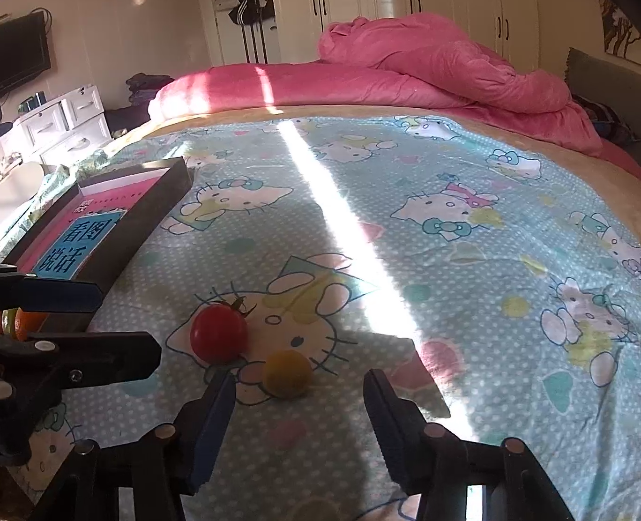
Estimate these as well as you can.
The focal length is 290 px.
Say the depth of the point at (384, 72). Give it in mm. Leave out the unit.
627
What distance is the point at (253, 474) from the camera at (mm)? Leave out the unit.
94
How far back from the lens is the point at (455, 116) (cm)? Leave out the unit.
56.5
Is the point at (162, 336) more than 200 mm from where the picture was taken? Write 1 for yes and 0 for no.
0
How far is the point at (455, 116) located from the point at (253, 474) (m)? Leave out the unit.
0.729
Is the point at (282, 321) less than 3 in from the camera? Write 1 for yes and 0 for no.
0
